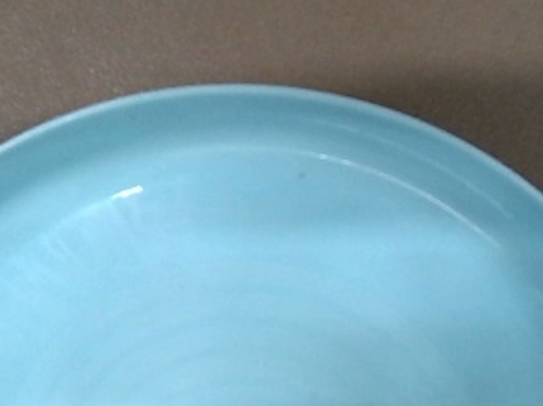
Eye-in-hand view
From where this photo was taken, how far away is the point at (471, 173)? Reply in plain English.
The camera is 0.136 metres from the point at (471, 173).

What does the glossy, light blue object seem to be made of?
It seems to be made of glazed ceramic or smooth plastic.

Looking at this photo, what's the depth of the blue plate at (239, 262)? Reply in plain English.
It's about 0.149 metres away.

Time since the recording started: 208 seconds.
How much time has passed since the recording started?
208 seconds have passed since the recording started.

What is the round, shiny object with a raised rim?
It looks like a plate or shallow dish.

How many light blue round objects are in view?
There is one light blue round object.

